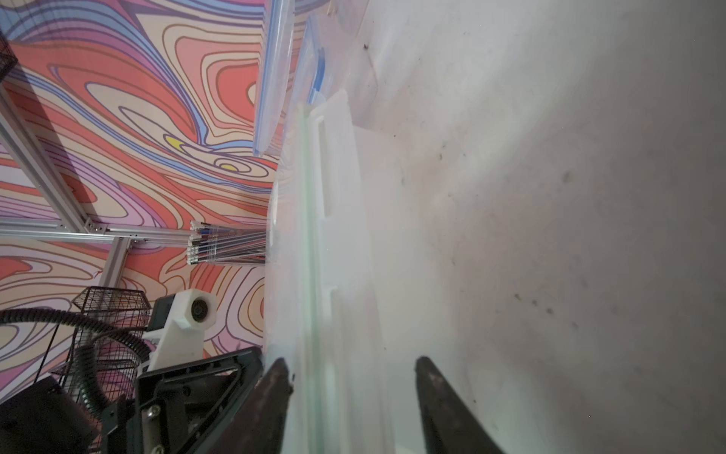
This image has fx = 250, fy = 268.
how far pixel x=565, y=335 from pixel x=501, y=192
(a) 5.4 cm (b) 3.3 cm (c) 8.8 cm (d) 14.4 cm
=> a
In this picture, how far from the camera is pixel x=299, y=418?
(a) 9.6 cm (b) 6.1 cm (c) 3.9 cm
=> a
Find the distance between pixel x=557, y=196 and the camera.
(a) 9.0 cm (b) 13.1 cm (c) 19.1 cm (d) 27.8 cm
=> a
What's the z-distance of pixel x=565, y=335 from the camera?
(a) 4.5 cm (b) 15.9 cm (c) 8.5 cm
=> c
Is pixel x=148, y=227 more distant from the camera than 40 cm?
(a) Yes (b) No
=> a
